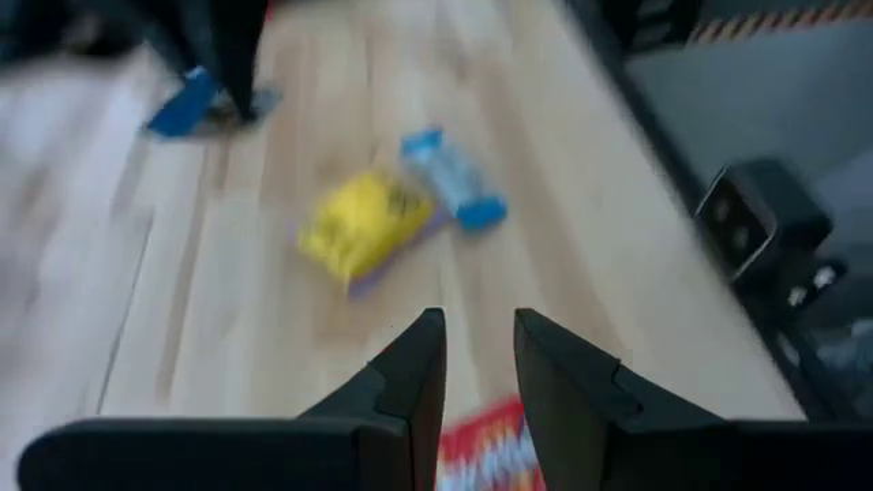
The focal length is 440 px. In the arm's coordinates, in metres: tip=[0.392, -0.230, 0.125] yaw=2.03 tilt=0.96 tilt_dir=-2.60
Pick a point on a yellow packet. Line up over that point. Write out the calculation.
Yellow packet: at (371, 216)
Going straight down, the gripper lands at: (495, 435)
Error right in the picture ≈ -0.064 m
Error up in the picture ≈ 0.122 m
Picture right, in the arm's axes = (cos(yaw), sin(yaw)) = (cos(2.03), sin(2.03)) = (-0.443, 0.896)
Picture up, in the arm's axes = (-sin(yaw), cos(yaw)) = (-0.896, -0.443)
Move = error right × picture right + error up × picture up = -0.064 × (-0.443, 0.896) + 0.122 × (-0.896, -0.443) = (-0.081, -0.111) m
New position = tip + move = (0.392, -0.230) + (-0.081, -0.111) = (0.311, -0.341) m
Length of the move = √((-0.081)² + (-0.111)²) = 0.137 m
Lined up before moving (within 0.02 m)? 0.137 ≥ 0.02, so no
